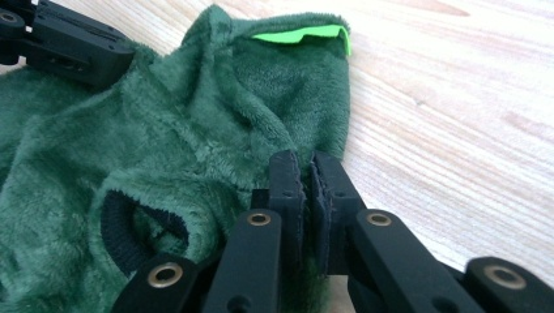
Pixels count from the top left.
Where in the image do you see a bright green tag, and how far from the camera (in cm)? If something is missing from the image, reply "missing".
x=301, y=34, 11.0 centimetres
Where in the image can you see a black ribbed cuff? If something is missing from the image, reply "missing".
x=120, y=228
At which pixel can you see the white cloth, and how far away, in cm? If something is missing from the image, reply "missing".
missing
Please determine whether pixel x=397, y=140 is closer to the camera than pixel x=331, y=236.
nope
